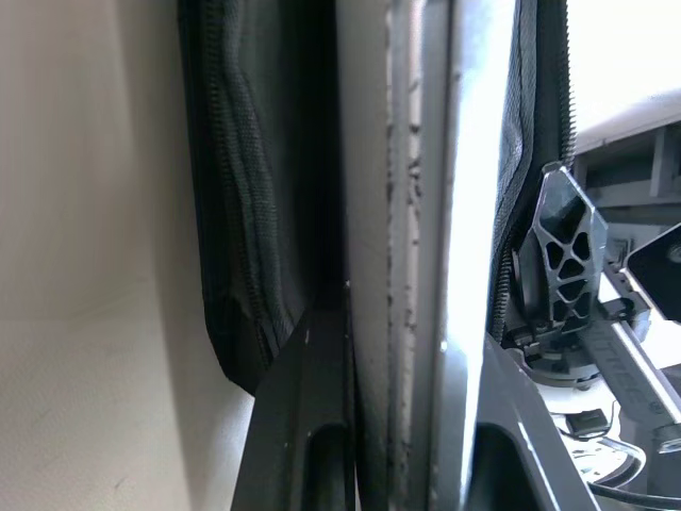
Okay, the surface at <324, 380> versus the surface at <115, 491>: which one's closer to the camera? -> The surface at <324, 380>.
Okay, the surface at <140, 346> versus the surface at <404, 488>: which one's closer to the camera? -> The surface at <404, 488>.
In the actual world, the surface at <152, 332> is how far from the surface at <324, 380>? -> Approx. 4.6 cm.
Is the surface at <35, 445> less than 10 cm from the camera? -> Yes.
Checking: how far is the surface at <40, 339> from my camera right now? -> Approx. 7.3 cm.
Looking at this photo, what's the depth of the surface at <152, 332>? -> Approx. 9.0 cm.
